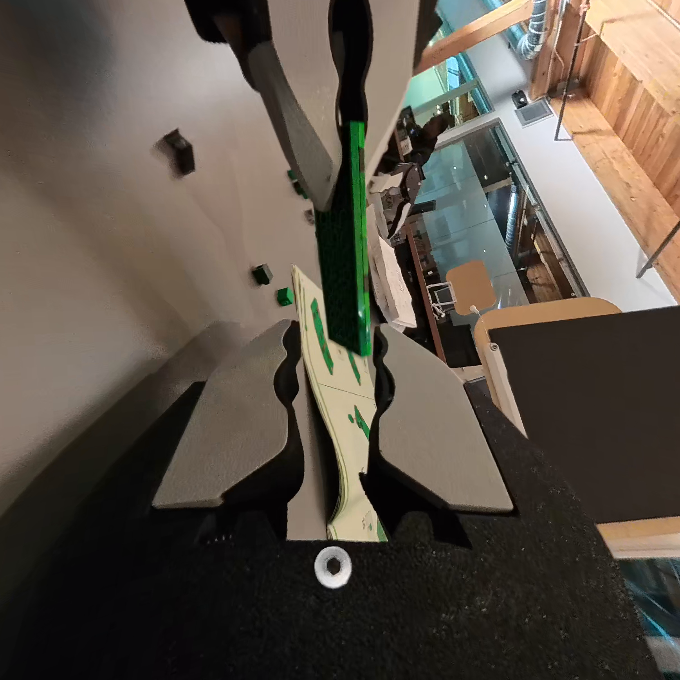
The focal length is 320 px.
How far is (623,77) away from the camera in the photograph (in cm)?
383.8

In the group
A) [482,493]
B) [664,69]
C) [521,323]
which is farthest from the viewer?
[664,69]

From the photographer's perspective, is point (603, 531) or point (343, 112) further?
point (603, 531)

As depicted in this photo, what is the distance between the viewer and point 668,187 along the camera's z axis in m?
3.581

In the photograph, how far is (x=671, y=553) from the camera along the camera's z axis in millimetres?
2678

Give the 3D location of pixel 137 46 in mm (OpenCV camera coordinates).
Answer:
(-94, -136, 150)

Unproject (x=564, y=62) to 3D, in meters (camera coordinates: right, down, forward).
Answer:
(3.092, -3.789, 4.502)

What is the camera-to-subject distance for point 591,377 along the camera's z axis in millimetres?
470

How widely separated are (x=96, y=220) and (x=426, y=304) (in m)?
1.939

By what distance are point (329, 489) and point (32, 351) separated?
18.3cm

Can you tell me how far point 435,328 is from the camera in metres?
1.843

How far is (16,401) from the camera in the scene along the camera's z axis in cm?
7.5

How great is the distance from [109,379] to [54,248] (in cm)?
4.1

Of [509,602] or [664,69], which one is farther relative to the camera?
[664,69]

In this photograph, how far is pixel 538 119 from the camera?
189.02 inches

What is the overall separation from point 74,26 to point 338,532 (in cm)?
27.8

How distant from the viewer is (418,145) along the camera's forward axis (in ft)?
10.365

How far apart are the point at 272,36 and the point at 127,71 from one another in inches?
3.46

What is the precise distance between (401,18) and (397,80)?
1.7 centimetres

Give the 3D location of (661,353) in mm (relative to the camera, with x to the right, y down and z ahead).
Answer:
(480, 22, 477)

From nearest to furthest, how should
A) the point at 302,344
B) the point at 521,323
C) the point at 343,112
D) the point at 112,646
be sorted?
the point at 112,646 → the point at 343,112 → the point at 302,344 → the point at 521,323

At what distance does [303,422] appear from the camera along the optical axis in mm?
207

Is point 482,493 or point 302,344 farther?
point 302,344
